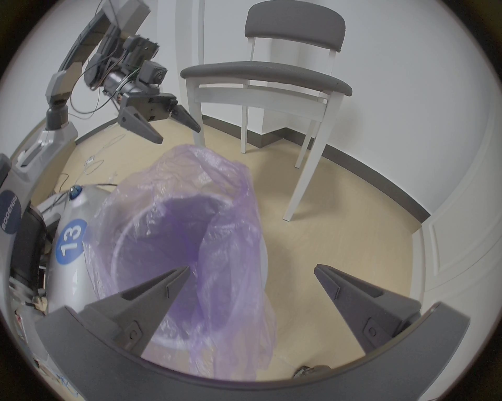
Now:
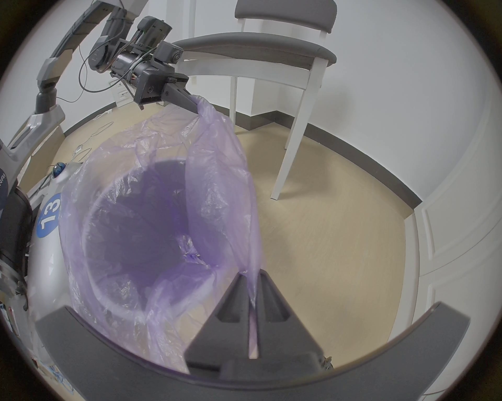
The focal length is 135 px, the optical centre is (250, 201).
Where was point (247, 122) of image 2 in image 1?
[259, 140]
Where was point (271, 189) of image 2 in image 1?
[283, 210]
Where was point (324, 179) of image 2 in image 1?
[334, 198]
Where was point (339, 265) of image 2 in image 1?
hidden
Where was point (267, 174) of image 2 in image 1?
[280, 194]
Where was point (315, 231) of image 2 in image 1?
[325, 251]
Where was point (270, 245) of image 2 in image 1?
[283, 266]
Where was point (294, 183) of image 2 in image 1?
[306, 203]
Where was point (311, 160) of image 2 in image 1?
[321, 178]
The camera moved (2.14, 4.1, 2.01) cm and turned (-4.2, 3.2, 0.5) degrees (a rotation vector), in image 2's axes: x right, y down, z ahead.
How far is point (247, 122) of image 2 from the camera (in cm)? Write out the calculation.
In image 1: (259, 140)
Lens distortion: too large to triangulate
Estimated depth ≈ 75.6 cm
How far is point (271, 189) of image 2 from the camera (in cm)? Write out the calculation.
In image 1: (283, 210)
Lens distortion: small
Without the rotation = (283, 210) rotated by (4.2, -3.2, -0.5) degrees = (275, 200)
Shift in y = 200 - 189 = 11 px
Pixels from centre = 200 - 201 = -1 px
Depth = (focal length * move down - pixels from centre * move ahead) / shift = (135 * 4.1 - (-1) * 2.01) / 11 = (553.5 - (-2.01)) / 11 = 555.51 / 11 = 50.5 cm
